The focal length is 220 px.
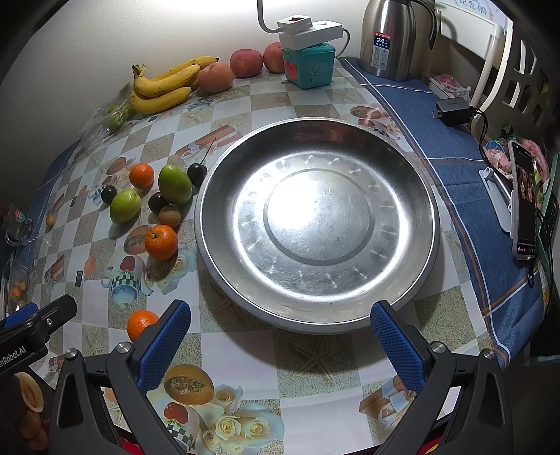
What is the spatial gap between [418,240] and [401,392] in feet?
0.46

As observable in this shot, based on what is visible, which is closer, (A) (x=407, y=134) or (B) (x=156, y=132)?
(A) (x=407, y=134)

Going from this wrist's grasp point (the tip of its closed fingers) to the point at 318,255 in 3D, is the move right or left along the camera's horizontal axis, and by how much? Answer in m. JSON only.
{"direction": "right", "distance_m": 0.036}

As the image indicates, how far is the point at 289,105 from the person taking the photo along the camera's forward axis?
11.67 inches

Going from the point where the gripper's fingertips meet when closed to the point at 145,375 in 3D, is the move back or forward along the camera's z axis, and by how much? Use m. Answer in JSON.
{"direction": "back", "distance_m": 0.074}

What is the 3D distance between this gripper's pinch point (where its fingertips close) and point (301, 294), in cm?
5.7

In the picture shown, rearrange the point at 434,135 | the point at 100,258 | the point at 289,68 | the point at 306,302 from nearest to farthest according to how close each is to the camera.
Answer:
the point at 306,302
the point at 100,258
the point at 434,135
the point at 289,68

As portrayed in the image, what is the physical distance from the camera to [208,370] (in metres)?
0.16

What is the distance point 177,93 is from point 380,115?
1.276ft

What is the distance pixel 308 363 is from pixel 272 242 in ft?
0.38

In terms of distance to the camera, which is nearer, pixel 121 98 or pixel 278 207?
pixel 278 207

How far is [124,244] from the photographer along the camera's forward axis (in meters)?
0.23

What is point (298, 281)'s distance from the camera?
188 mm

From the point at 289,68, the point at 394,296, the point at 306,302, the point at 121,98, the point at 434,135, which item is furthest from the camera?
the point at 121,98

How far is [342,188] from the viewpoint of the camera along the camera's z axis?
224mm

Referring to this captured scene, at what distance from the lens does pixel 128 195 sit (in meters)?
0.22

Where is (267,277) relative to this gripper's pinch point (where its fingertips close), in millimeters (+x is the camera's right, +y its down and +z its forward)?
(-11, -3, 62)

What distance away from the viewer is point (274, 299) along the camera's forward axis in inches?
6.88

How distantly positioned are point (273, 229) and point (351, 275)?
8.7 cm

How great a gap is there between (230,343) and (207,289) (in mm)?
56

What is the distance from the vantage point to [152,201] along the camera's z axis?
8.74 inches

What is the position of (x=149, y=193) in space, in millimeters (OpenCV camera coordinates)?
(-180, -65, 255)

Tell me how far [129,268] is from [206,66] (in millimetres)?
426

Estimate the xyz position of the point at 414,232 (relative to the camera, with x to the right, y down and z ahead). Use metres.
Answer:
(0.134, -0.008, 0.182)

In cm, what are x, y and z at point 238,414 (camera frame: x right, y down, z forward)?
(-3.4, 14.8, 13.6)

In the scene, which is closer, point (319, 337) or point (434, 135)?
point (319, 337)

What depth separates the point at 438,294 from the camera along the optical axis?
16.5 cm
